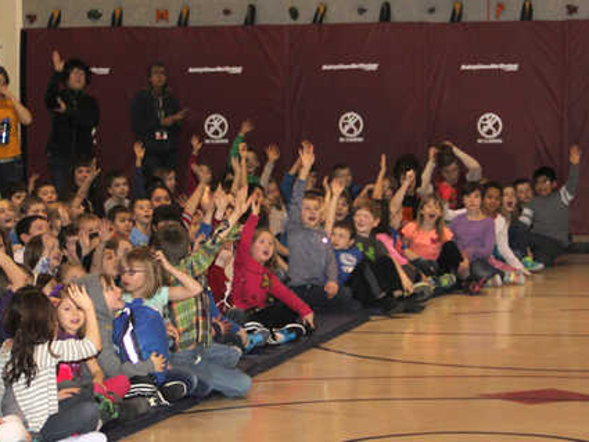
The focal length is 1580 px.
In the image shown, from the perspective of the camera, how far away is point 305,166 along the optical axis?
1324 cm

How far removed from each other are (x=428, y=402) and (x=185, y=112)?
10.2 meters

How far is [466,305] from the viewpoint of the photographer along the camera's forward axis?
13.5 m

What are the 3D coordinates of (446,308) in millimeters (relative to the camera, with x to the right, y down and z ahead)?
(1282, 735, 13310)

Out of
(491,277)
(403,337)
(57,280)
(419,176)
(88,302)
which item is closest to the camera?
(88,302)

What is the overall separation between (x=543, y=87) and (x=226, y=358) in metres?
9.84

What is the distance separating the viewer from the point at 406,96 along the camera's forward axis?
18654 millimetres

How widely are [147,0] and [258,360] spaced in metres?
9.80

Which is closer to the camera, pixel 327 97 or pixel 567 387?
pixel 567 387

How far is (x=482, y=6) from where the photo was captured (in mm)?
18468

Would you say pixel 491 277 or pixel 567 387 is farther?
pixel 491 277

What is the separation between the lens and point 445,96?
61.0ft

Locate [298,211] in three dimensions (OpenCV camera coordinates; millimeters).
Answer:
(34, -79, 12933)

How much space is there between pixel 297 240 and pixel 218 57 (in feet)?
21.4

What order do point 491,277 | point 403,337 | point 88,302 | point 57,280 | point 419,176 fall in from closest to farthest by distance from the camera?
point 88,302 → point 57,280 → point 403,337 → point 491,277 → point 419,176

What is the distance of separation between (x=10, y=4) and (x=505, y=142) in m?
6.18

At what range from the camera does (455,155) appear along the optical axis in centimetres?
1752

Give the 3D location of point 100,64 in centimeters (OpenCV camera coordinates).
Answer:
(-234, -189, 1902)

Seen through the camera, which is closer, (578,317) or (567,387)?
(567,387)

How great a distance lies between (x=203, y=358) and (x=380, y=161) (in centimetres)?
965

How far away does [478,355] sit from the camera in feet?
34.2

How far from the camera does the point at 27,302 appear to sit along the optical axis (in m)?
7.20

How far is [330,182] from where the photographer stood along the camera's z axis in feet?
46.6
